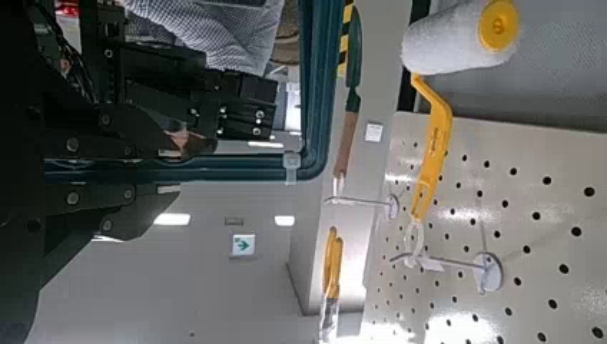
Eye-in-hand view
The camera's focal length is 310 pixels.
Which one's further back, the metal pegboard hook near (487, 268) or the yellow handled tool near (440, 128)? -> the metal pegboard hook
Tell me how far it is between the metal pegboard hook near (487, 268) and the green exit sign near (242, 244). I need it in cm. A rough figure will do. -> approx. 321 centimeters
